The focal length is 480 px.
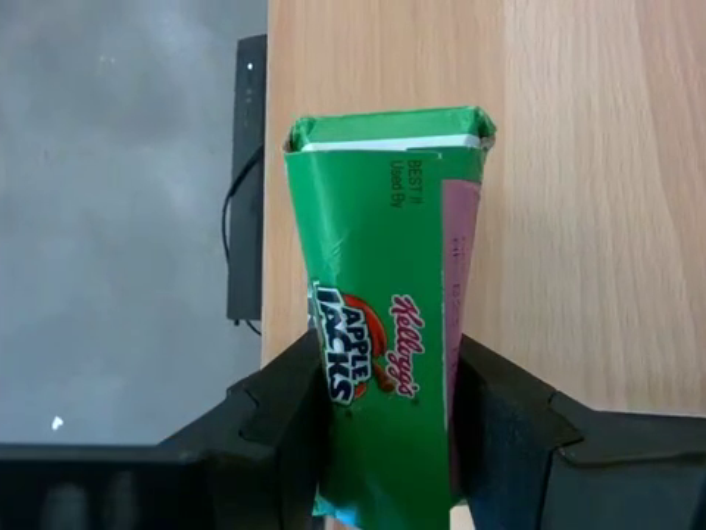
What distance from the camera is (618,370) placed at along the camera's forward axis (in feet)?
0.63

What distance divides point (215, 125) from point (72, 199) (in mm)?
510

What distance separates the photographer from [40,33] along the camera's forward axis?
56.94 inches

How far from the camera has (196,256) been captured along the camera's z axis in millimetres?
1333

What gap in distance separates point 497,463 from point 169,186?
1.41m

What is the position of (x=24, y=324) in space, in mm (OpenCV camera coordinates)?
(-1025, 186, 1455)

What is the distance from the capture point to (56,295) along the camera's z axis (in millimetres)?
1431

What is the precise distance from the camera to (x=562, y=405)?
6.9 centimetres

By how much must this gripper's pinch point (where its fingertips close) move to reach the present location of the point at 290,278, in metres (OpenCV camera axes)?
(-0.035, -0.014, 0.094)

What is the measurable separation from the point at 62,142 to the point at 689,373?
165.7 cm

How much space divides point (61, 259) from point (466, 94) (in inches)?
60.71

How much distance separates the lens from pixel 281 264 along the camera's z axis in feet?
0.68

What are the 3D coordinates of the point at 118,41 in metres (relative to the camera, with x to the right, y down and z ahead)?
(-0.693, -0.658, 1.390)

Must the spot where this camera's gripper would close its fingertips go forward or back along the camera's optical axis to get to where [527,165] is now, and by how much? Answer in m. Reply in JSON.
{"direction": "forward", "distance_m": 0.090}

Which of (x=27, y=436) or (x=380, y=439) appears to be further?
(x=27, y=436)

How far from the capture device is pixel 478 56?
20.4cm

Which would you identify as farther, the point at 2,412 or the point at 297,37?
the point at 2,412

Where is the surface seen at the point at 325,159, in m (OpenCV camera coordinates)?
(-0.004, -0.016, 0.075)

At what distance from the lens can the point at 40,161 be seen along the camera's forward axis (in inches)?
56.86

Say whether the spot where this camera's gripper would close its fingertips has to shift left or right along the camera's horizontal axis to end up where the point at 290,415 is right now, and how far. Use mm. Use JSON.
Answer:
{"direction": "left", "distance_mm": 17}

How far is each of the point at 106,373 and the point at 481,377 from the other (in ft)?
5.08

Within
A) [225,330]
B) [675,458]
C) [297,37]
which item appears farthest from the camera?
[225,330]

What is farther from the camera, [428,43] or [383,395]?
[428,43]

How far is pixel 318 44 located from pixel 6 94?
1.71 m

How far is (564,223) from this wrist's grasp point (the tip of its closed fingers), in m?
0.12

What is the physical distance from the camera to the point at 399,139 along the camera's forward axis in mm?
73

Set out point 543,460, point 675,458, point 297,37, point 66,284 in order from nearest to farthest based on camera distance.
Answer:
1. point 675,458
2. point 543,460
3. point 297,37
4. point 66,284
